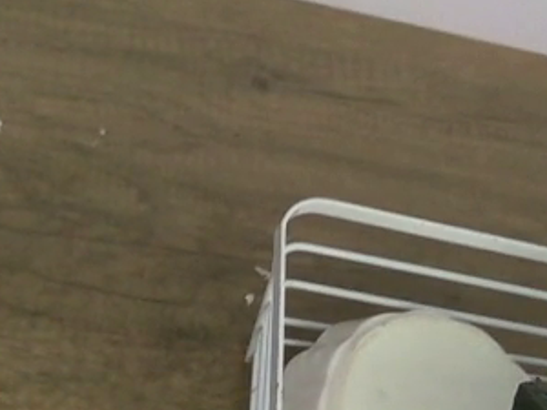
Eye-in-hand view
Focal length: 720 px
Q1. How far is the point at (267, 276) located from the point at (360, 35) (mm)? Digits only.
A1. 225

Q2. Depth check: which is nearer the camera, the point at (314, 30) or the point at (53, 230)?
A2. point at (53, 230)

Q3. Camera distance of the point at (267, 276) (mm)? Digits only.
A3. 421

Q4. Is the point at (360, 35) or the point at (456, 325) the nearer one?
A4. point at (456, 325)

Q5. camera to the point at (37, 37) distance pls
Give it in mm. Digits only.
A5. 455

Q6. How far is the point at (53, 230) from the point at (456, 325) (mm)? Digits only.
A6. 220

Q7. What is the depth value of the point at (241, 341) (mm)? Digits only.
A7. 397

